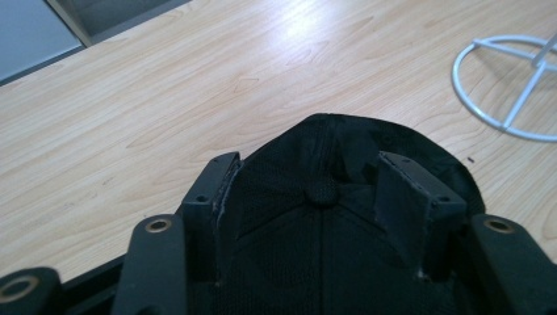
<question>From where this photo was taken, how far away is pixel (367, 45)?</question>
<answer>Around 13.1 in</answer>
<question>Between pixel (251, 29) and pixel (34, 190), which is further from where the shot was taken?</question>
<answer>Pixel (251, 29)</answer>
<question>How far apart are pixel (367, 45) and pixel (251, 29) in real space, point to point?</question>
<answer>Around 5.7 in</answer>
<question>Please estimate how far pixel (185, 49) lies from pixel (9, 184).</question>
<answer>Around 9.1 in</answer>
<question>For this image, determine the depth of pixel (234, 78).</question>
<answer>Around 12.7 in</answer>
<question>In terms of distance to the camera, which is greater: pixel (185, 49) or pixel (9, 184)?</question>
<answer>Pixel (185, 49)</answer>
